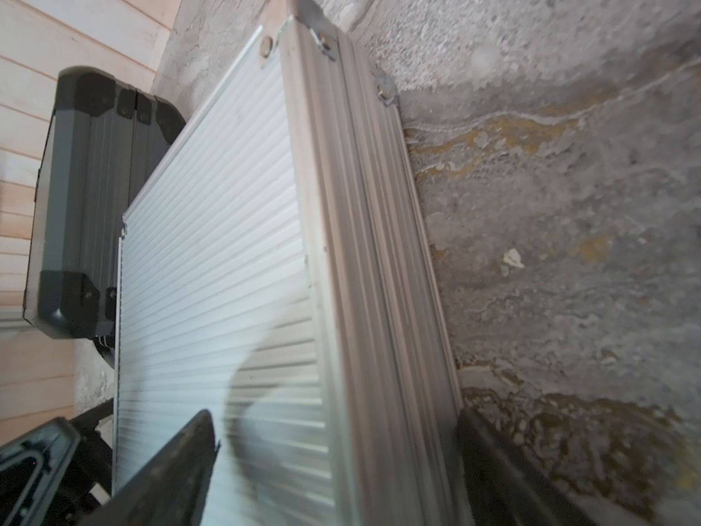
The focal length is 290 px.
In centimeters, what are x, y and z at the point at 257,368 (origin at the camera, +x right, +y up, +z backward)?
(-3.0, -3.1, -9.2)

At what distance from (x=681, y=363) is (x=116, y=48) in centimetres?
60.4

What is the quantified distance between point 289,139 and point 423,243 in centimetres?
6.2

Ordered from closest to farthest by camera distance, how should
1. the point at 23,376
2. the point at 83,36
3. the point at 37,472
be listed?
the point at 37,472
the point at 83,36
the point at 23,376

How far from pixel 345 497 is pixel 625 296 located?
91 millimetres

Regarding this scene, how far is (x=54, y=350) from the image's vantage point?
2.286ft

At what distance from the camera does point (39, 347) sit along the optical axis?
0.682 meters

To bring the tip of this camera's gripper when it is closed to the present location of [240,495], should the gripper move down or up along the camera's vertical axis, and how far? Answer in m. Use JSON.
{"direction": "down", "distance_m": 0.021}

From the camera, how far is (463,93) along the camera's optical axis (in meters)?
0.121

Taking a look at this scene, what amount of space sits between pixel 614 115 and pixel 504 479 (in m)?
0.100

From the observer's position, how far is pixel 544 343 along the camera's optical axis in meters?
0.097

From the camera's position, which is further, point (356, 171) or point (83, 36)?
point (83, 36)

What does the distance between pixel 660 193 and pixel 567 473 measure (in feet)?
0.259

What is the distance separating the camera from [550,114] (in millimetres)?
101

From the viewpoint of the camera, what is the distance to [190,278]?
0.129 m

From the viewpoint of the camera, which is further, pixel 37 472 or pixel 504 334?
pixel 37 472

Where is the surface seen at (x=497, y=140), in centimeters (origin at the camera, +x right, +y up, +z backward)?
(5.4, 4.2, -11.1)

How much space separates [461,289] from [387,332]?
1.86 inches

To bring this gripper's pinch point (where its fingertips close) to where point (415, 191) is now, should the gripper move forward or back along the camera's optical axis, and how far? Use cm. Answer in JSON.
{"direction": "forward", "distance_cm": 2.9}

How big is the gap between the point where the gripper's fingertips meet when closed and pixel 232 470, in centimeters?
4.1

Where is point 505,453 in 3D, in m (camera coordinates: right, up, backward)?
(0.038, -0.044, -0.075)

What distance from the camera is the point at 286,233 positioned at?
3.37 inches

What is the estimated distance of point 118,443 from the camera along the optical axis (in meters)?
0.191

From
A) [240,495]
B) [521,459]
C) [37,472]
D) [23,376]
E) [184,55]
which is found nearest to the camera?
[521,459]

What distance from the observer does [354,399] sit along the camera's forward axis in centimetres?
6.9

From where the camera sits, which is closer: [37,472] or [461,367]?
[461,367]

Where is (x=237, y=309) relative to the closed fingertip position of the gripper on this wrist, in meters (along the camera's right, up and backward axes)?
(-0.037, 0.035, -0.006)
